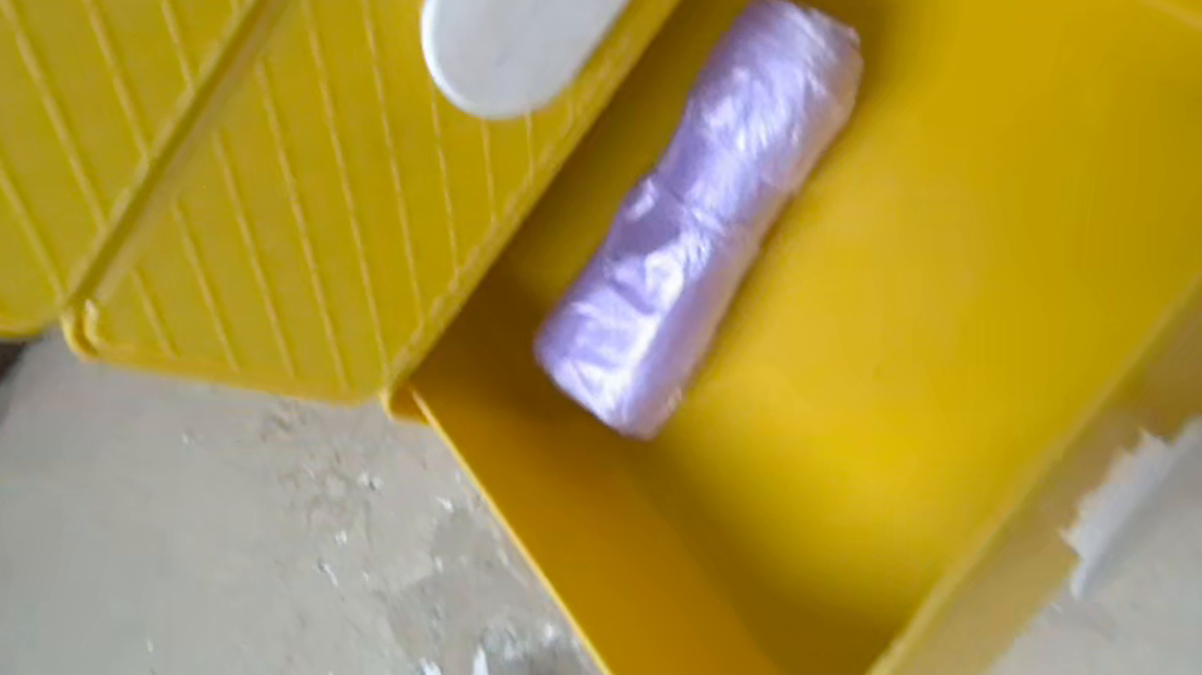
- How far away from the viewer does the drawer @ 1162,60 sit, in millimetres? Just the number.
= 232
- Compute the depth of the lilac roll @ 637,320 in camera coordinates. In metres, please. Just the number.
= 0.253
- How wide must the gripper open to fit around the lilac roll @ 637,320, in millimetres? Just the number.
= 33
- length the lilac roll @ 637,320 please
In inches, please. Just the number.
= 4.3
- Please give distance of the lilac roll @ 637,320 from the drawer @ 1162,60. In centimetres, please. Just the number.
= 13.6
